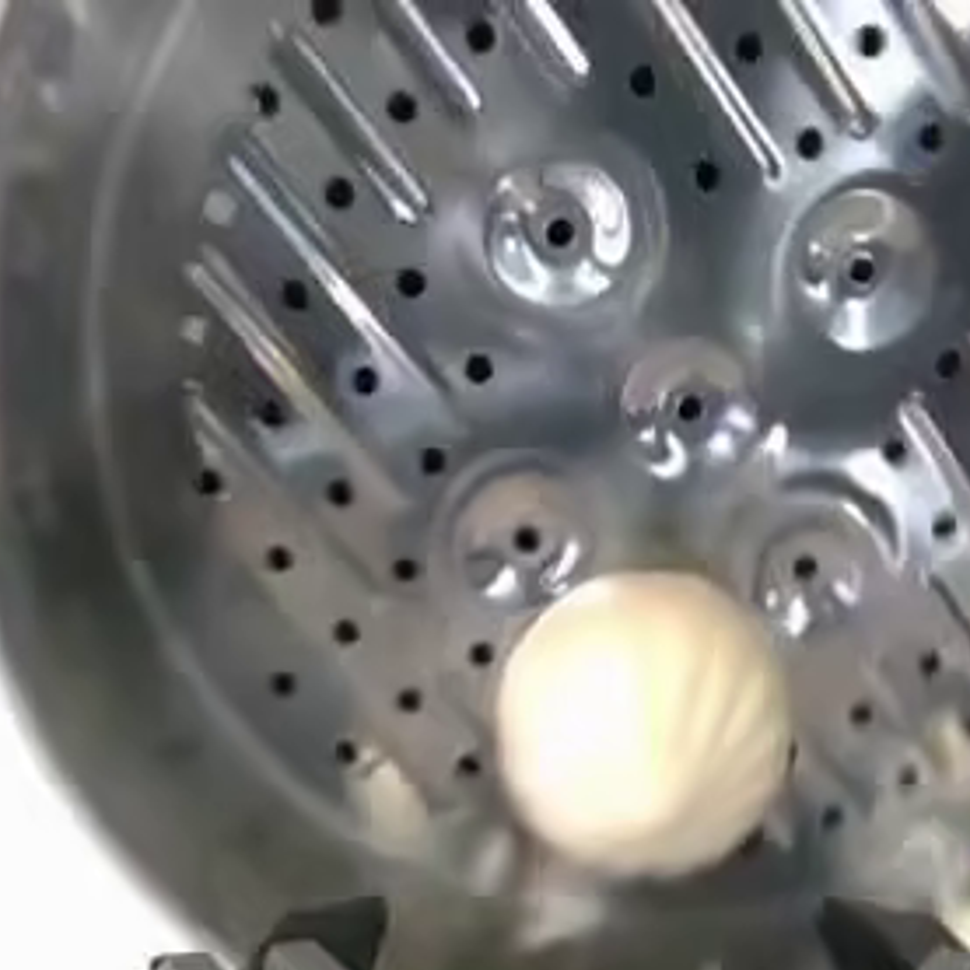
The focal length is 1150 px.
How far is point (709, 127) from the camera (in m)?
0.257
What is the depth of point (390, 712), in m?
0.303
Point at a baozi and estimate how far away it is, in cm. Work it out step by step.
Pixel: (646, 723)
Edge pixels: (644, 572), (644, 873)
Apparent size = 873 - 572 = 301 px
Actual size ≈ 7.1 cm
Depth = focal length * actual size / apparent size = 1150 * 7.1 / 301 = 27.1 cm
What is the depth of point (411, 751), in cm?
30.6
